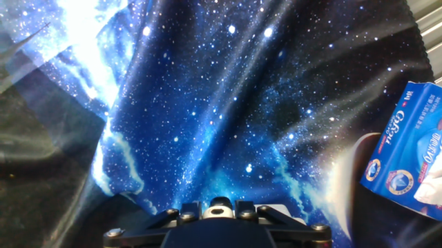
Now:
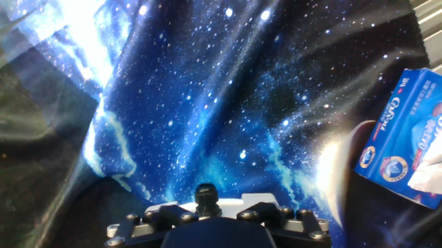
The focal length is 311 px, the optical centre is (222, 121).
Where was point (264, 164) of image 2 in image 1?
[271, 176]
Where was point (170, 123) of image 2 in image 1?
[175, 139]
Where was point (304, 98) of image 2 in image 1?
[308, 111]
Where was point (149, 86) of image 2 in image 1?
[154, 104]
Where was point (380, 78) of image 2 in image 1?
[385, 91]
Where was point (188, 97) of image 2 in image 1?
[193, 113]
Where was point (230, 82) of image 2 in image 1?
[234, 98]
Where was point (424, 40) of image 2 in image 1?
[427, 52]
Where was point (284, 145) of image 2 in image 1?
[290, 158]
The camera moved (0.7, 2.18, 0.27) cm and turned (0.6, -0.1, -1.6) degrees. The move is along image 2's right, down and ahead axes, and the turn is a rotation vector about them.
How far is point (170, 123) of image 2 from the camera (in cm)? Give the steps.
Match in image 1: (175, 139)
Lens distortion: small
With the camera's turn undone = (175, 139) rotated by (-0.6, 0.1, 1.6) degrees = (175, 141)
Shift in y = 141 - 123 = 18 px
Pixels from centre = 141 - 121 = 20 px
Depth = (focal length × move down - pixels from centre × move ahead) / shift = (311 × 2.18 - 20 × 0.27) / 18 = (677.98 - 5.4) / 18 = 672.58 / 18 = 37.4 cm
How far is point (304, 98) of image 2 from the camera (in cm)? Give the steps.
Match in image 1: (308, 111)
Lens distortion: small
With the camera's turn undone = (308, 111) rotated by (-0.6, 0.1, 1.6) degrees = (309, 117)
Shift in y = 117 - 98 = 19 px
Pixels from centre = 117 - 121 = -4 px
Depth = (focal length × move down - pixels from centre × move ahead) / shift = (311 × 2.18 - (-4) × 0.27) / 19 = (677.98 - (-1.08)) / 19 = 679.06 / 19 = 35.7 cm
